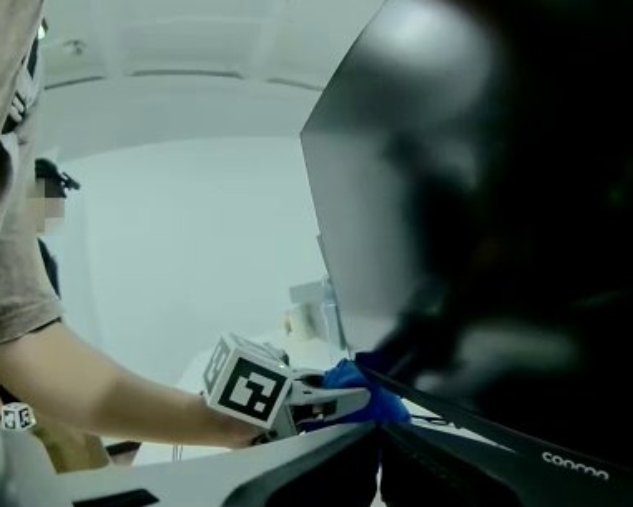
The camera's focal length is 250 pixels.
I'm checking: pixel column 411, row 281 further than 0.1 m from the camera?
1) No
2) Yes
2
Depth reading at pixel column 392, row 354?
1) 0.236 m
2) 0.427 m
1
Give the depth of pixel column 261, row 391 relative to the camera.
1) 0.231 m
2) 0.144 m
1
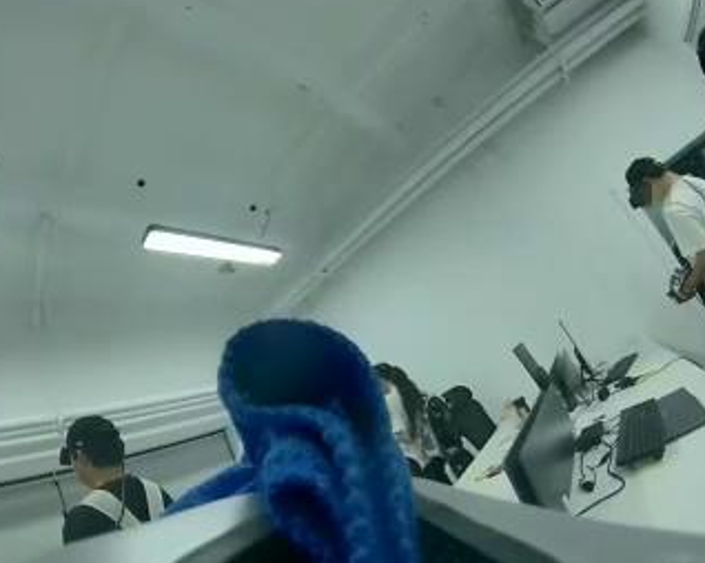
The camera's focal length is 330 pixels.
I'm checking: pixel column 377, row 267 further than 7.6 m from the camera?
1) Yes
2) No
2
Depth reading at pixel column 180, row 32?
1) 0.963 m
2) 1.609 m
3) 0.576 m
2
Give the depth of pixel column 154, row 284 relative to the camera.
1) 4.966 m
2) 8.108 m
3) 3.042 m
3
